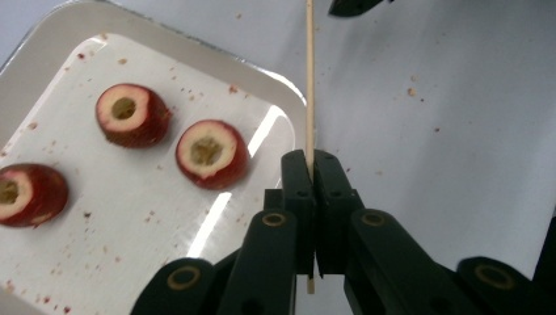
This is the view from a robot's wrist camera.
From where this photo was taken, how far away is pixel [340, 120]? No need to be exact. 14 cm
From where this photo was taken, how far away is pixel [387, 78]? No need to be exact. 15 cm
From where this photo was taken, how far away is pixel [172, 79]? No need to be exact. 15 cm
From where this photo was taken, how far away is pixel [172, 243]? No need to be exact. 13 cm
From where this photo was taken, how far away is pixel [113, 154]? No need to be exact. 14 cm
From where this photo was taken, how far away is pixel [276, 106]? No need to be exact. 14 cm
